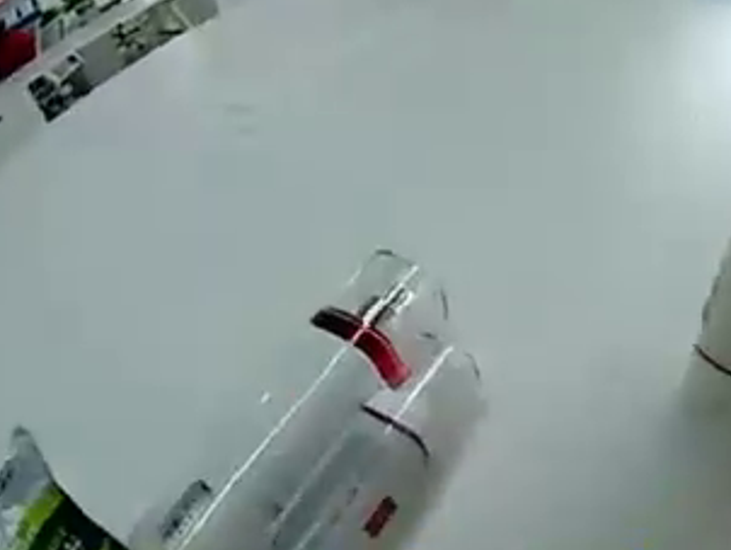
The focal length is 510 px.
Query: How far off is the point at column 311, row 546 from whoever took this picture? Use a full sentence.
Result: The z-distance from the camera to the point at column 311, row 546 is 15.5 cm.
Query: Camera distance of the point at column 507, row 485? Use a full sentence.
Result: The point at column 507, row 485 appears at a camera distance of 17.4 cm.
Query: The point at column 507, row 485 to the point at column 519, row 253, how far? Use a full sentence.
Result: The vector from the point at column 507, row 485 to the point at column 519, row 253 has a length of 12.4 cm.
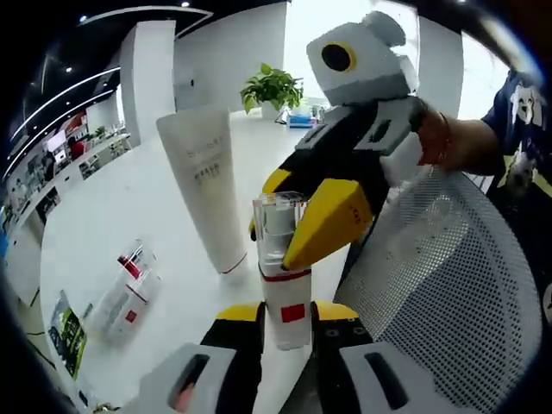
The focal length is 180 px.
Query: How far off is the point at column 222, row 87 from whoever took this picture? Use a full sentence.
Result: The z-distance from the camera to the point at column 222, row 87 is 212.4 cm.
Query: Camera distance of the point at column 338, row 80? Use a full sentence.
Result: The point at column 338, row 80 appears at a camera distance of 10.3 cm.
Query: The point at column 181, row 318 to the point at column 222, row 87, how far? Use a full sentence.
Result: The vector from the point at column 181, row 318 to the point at column 222, row 87 has a length of 298.3 cm.
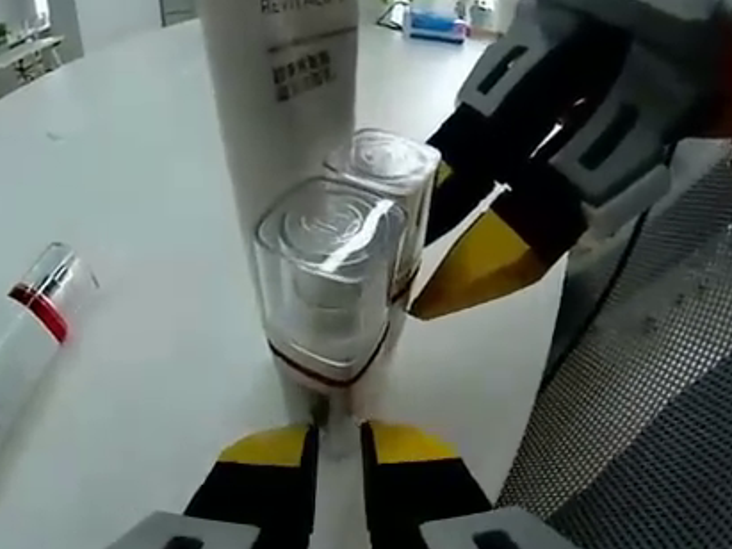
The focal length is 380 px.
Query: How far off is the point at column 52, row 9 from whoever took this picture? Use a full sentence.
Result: The z-distance from the camera to the point at column 52, row 9 is 146.9 cm.
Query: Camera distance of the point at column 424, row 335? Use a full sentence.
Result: The point at column 424, row 335 appears at a camera distance of 20.3 cm.
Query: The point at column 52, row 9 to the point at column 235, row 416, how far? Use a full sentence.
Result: The vector from the point at column 52, row 9 to the point at column 235, row 416 has a length of 321.5 cm.
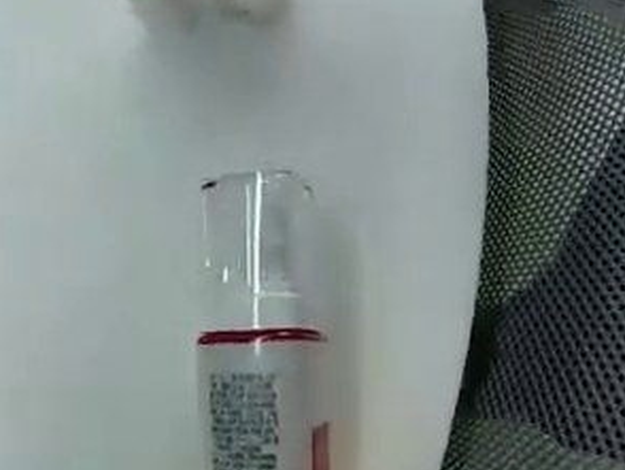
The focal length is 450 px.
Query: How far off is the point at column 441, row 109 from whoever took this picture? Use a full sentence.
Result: The z-distance from the camera to the point at column 441, row 109 is 14.2 cm.
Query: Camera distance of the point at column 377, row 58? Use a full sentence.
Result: The point at column 377, row 58 appears at a camera distance of 15.0 cm.
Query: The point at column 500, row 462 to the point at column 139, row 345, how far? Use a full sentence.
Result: The vector from the point at column 500, row 462 to the point at column 139, row 345 has a length of 11.7 cm.
